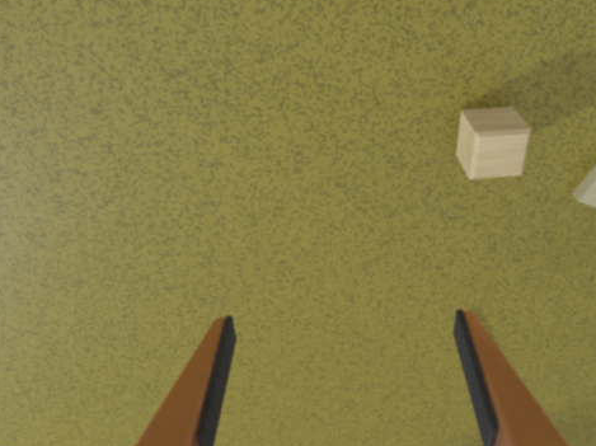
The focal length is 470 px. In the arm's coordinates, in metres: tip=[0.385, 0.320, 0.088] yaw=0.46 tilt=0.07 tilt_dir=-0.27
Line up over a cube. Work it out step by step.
Cube: at (492, 142)
Spot straight below the gripper: (328, 148)
Offset right in the image ≈ 0.063 m
Offset up in the image ≈ 0.011 m
Image right, in the arm's axes = (cos(yaw), sin(yaw)) = (cos(0.46), sin(0.46)) = (0.896, 0.444)
Image up, in the arm's axes = (-sin(yaw), cos(yaw)) = (-0.444, 0.896)
Move = offset right × image right + offset up × image up = 0.063 × (0.896, 0.444) + 0.011 × (-0.444, 0.896) = (0.052, 0.038) m
Target = tip + move = (0.385, 0.320) + (0.052, 0.038) = (0.437, 0.358) m
Distance to move = √(0.052² + 0.038²) = 0.064 m
Lined up to begin with (within 0.02 m)? 0.064 ≥ 0.02, so no
